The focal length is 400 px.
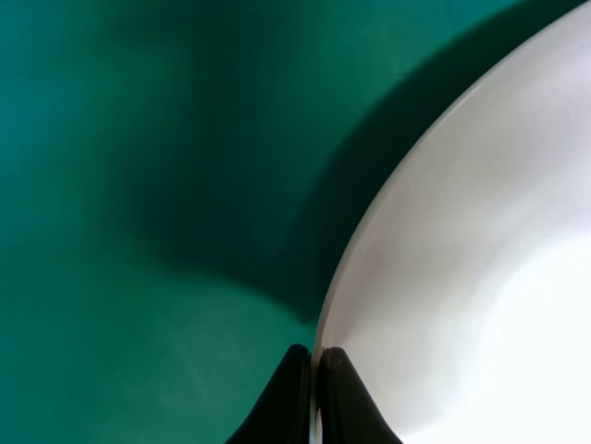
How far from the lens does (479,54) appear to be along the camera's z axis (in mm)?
84

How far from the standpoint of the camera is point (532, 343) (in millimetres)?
102

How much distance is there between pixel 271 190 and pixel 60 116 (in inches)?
1.88

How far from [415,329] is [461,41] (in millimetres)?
69

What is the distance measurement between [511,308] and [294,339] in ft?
0.19

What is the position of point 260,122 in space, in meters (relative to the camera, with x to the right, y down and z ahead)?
(-0.008, -0.022, 0.089)

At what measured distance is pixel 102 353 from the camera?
0.358 ft

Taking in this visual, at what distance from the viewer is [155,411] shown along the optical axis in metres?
0.12

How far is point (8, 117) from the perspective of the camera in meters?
0.09

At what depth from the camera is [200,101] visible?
88 millimetres

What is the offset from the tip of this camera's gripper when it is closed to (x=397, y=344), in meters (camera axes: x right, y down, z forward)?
(0.022, -0.003, 0.006)

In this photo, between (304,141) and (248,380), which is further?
(248,380)

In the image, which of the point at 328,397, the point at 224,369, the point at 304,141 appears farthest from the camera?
the point at 224,369

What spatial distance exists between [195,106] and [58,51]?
2.9 centimetres

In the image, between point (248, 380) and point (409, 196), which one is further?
point (248, 380)

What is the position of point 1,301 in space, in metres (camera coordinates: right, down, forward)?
(-0.073, 0.020, 0.103)

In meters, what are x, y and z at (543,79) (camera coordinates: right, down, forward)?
(0.054, -0.031, 0.084)

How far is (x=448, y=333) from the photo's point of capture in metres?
0.10

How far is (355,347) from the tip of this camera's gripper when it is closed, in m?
0.01

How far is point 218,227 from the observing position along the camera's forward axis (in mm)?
97

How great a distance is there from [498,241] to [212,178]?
7.0 cm

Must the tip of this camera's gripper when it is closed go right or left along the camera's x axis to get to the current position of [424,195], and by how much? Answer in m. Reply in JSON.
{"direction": "right", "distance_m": 0.026}

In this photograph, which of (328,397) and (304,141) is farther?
(304,141)

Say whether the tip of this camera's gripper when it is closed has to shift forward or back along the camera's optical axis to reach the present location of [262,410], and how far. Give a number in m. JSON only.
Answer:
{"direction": "back", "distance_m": 0.031}

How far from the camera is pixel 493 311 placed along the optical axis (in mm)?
100

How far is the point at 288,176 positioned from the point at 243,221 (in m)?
0.01

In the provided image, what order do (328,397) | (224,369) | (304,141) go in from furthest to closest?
(224,369)
(304,141)
(328,397)
